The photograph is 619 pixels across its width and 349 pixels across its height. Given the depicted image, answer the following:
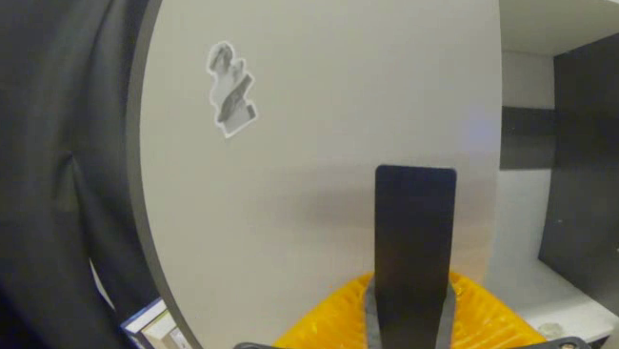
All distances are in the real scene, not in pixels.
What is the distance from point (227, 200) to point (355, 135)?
0.096 m

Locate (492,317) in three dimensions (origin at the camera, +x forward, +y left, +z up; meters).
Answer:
(0.088, -0.061, -0.064)

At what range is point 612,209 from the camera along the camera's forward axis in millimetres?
244

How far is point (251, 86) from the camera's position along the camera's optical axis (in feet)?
0.582

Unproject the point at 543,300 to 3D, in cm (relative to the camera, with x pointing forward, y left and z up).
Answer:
(32.4, -32.1, -23.9)

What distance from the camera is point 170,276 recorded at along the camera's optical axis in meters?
0.226

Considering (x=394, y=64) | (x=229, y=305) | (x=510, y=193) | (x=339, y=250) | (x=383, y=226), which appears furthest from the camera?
(x=510, y=193)

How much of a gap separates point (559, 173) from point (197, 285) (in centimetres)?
53.0

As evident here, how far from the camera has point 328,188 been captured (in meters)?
0.178

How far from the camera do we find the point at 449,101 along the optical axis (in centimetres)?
15.2

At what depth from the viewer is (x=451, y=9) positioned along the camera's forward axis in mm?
140

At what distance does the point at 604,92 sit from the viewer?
0.242 metres

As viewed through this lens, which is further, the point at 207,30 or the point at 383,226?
the point at 207,30

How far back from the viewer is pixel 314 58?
165 mm

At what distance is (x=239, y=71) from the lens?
0.178 m

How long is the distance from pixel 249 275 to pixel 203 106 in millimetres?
130

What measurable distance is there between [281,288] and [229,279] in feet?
0.131

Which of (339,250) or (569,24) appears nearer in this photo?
(339,250)

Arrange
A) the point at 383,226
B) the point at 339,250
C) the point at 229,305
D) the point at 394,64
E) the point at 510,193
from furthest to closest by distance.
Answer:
the point at 510,193 → the point at 229,305 → the point at 339,250 → the point at 394,64 → the point at 383,226

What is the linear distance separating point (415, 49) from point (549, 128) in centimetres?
40.3

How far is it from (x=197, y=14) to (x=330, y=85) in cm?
11.8

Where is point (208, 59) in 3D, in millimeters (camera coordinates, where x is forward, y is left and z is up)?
(182, 72, 80)
